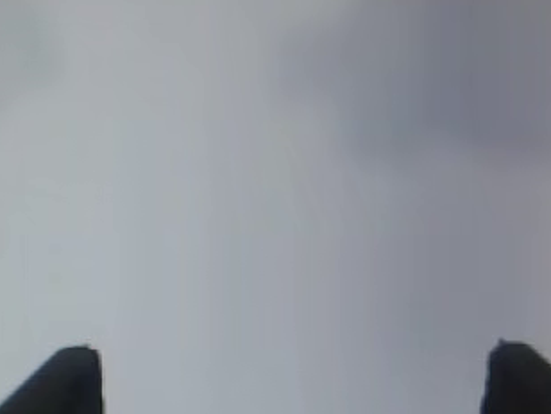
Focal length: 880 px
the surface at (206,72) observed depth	0.268 metres.
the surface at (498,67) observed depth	0.277 metres.
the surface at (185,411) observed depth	0.273 metres.
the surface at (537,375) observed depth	0.107 metres.
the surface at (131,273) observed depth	0.269 metres.
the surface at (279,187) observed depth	0.272 metres.
